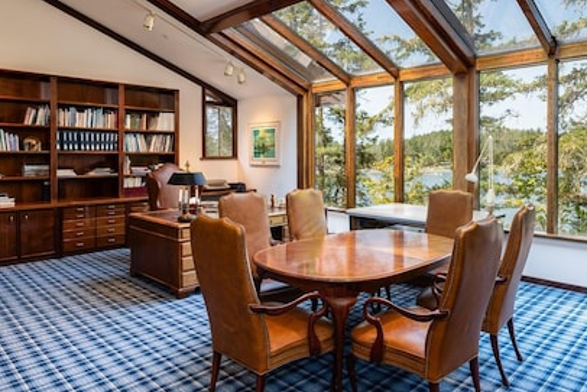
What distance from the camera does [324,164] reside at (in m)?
6.96

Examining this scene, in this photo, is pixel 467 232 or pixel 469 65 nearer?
pixel 467 232

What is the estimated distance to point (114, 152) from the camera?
6775 mm

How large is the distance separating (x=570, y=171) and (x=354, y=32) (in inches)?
107

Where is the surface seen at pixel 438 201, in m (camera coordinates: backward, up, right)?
(-3.94, -0.05, 1.26)

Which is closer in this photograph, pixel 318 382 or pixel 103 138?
pixel 318 382

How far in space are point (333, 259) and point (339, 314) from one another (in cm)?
48

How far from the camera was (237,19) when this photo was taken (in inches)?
214

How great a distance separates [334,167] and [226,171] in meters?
2.31

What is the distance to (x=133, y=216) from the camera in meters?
4.99

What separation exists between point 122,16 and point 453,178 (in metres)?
4.76

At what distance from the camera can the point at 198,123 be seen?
7.89 m

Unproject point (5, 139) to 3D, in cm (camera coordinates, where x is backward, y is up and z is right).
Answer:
(-592, 68, -346)

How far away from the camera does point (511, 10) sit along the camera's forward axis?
421cm

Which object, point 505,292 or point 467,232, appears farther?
point 505,292

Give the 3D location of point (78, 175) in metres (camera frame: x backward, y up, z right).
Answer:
(-6.54, 0.27, -2.88)

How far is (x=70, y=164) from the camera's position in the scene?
22.1ft

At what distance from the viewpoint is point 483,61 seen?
16.1 feet

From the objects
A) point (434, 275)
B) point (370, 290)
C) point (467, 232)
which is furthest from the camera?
point (434, 275)

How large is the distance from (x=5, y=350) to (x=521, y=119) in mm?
4909

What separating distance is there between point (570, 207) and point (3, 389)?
4.78 metres

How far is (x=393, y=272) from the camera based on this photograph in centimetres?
252

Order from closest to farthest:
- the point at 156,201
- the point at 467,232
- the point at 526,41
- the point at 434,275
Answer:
the point at 467,232
the point at 434,275
the point at 526,41
the point at 156,201
